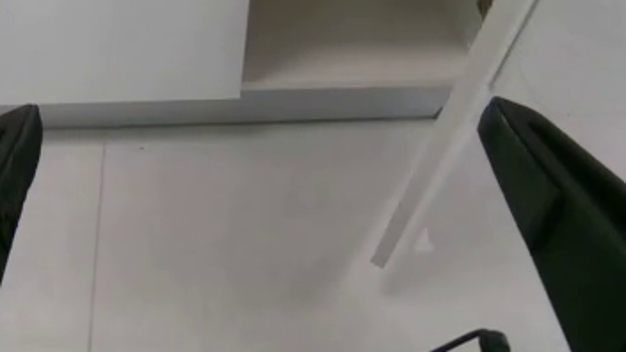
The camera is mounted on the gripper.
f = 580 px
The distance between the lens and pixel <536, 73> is 120.8 cm.
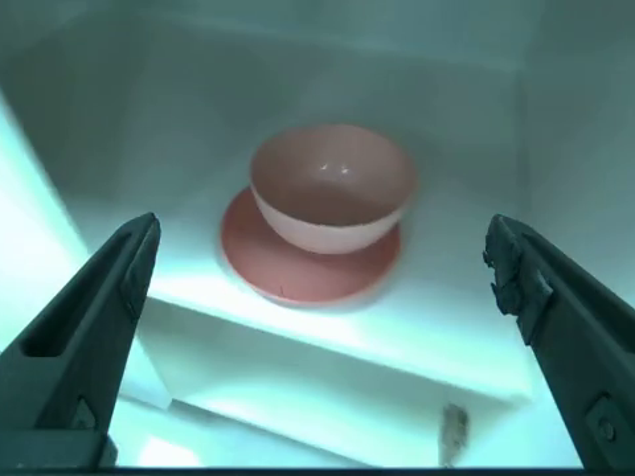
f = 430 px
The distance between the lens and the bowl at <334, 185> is 43.2 cm.
